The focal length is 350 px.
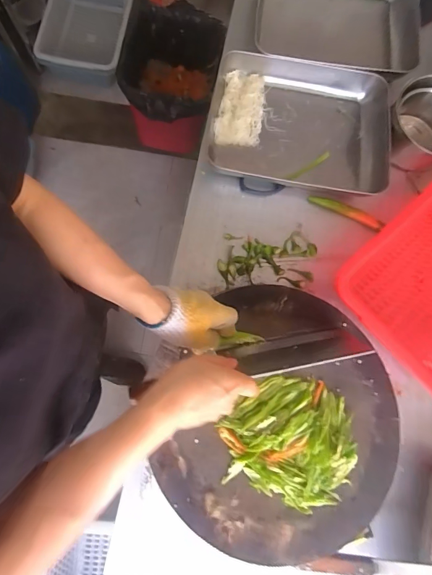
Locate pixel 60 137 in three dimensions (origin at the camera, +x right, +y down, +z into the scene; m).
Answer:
(-0.666, -0.649, 1.360)

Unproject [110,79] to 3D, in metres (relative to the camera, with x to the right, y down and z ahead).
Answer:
(-0.451, -0.896, 1.336)

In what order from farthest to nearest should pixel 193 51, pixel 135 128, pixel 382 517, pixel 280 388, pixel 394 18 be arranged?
pixel 135 128 → pixel 193 51 → pixel 394 18 → pixel 382 517 → pixel 280 388

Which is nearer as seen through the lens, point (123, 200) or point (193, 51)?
point (193, 51)

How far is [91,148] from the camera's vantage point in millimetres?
1374

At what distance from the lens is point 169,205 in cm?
140.0

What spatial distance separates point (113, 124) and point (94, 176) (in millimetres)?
236

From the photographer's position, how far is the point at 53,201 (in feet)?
1.132

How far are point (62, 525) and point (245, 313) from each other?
32.4 cm

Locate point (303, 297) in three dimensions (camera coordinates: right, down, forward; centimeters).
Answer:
(12.5, 0.5, 55.9)

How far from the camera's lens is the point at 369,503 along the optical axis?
0.541 m

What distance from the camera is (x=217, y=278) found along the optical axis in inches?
23.57

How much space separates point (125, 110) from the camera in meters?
1.347

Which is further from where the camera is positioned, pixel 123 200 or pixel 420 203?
pixel 123 200

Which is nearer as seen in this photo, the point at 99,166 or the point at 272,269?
the point at 272,269

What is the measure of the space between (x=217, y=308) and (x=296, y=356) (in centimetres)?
11.4

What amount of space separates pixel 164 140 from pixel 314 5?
822mm

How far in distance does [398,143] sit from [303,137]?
0.533 ft

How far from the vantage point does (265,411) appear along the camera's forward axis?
512mm

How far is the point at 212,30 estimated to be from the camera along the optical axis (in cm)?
101.3

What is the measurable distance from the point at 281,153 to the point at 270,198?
0.088 meters

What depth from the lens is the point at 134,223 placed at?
4.546ft

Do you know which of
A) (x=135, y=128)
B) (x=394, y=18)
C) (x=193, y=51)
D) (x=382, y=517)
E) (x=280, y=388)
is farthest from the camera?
(x=135, y=128)
